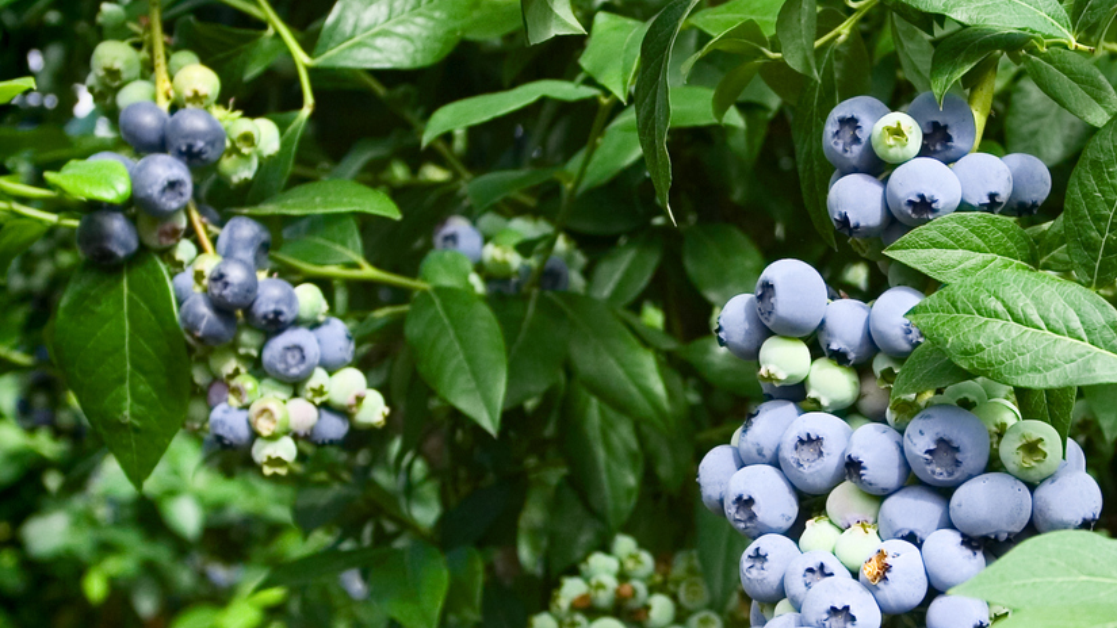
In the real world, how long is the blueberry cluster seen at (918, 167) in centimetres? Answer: 4.9 cm
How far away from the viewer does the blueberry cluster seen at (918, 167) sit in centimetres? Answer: 45.5 cm
